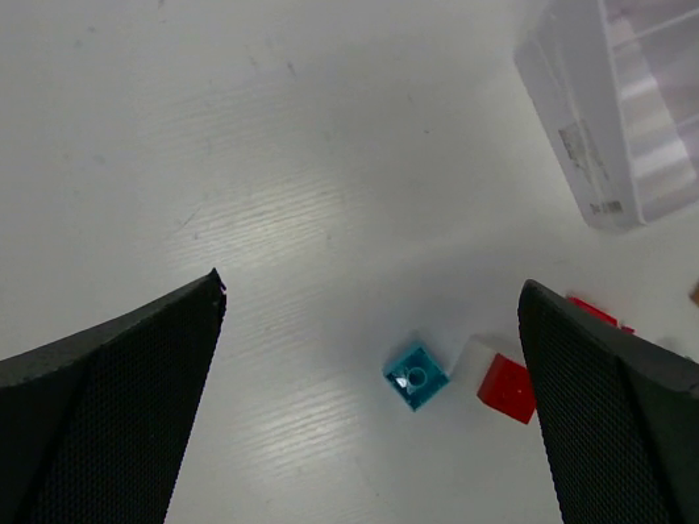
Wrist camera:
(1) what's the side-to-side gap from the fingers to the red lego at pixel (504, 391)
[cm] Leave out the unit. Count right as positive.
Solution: 8
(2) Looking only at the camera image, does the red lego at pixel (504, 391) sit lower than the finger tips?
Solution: yes
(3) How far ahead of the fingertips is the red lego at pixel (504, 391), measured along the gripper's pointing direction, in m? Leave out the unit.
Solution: 0.05
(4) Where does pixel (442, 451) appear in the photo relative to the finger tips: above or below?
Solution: below
